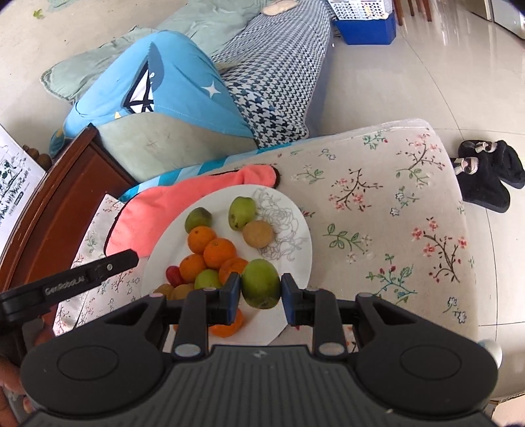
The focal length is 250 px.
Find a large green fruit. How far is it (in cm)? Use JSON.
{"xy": [261, 282], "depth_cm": 12.8}
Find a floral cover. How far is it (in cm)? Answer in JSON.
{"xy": [377, 204], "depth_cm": 21.7}
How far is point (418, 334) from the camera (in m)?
0.055
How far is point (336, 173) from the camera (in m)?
0.263
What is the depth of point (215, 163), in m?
0.396
